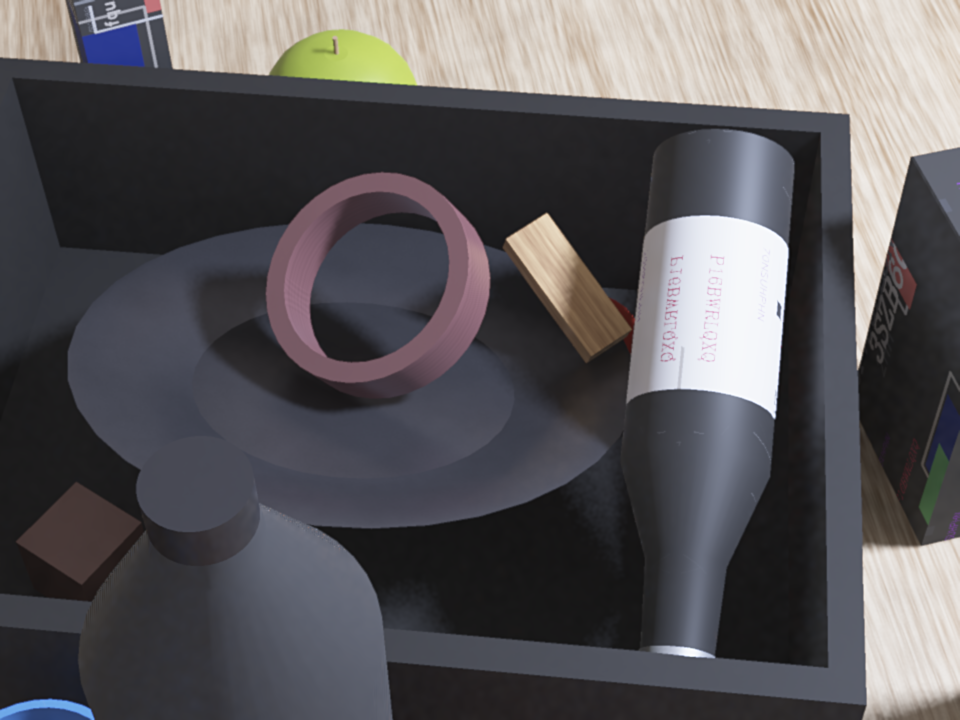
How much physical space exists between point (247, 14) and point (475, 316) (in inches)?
14.78

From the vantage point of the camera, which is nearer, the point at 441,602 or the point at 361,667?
the point at 361,667

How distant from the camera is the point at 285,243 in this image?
775 mm

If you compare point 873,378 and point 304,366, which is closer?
point 304,366

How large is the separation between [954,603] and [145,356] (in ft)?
1.213

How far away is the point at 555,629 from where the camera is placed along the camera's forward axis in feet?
2.581

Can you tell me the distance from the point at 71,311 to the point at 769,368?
1.212 ft

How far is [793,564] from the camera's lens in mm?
785

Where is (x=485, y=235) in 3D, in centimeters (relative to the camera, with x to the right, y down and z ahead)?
(0.3, -6.1, 88.9)

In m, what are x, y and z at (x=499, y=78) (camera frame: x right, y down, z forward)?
(0.011, -0.158, 1.013)

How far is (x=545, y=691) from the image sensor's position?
650mm

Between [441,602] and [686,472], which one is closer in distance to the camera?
[686,472]

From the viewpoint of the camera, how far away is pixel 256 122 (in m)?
0.846

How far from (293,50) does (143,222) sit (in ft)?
0.384

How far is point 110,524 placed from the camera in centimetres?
77.8

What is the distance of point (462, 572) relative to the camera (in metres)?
0.806

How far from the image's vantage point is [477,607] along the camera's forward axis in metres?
0.794
